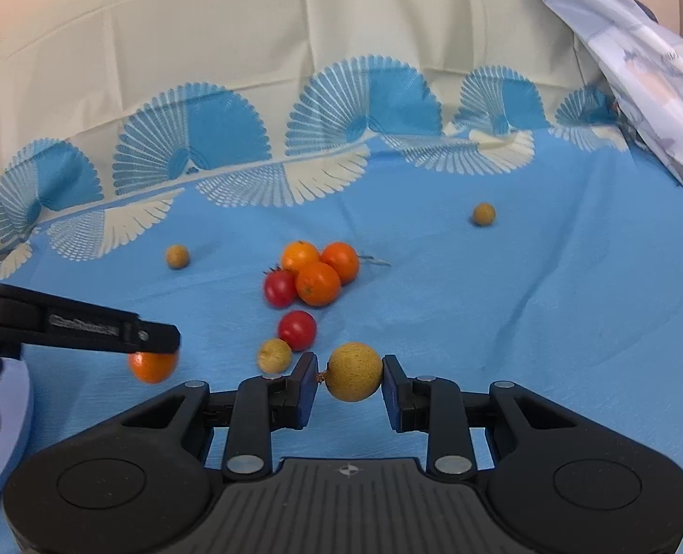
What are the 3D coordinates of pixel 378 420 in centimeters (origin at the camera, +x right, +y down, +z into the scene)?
(2.3, 9.0, 20.8)

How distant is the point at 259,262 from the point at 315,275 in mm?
85

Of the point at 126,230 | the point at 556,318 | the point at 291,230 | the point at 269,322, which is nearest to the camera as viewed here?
the point at 556,318

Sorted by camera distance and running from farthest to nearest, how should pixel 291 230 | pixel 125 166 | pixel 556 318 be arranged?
pixel 125 166 → pixel 291 230 → pixel 556 318

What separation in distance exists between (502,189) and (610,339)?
250mm

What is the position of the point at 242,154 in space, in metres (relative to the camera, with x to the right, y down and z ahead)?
(-0.156, -0.193, 0.518)

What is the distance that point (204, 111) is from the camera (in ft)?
1.56

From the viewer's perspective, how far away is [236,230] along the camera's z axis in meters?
0.40

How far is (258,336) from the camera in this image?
0.913 feet

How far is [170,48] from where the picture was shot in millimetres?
413

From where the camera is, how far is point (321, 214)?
40.3cm

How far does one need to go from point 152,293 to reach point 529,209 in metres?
0.43

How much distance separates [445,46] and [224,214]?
1.491ft

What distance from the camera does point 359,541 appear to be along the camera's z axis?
0.129ft

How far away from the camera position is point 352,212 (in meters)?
0.40

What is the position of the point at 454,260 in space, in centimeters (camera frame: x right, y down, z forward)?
(10.6, -1.6, 32.0)

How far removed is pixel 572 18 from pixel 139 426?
0.84m

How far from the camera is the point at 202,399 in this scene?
0.276ft

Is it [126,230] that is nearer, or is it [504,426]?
[504,426]

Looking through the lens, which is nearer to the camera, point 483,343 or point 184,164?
point 483,343

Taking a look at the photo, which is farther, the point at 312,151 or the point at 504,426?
the point at 312,151

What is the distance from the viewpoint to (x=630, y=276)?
0.27 metres

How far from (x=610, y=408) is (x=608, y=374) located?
0.100 feet
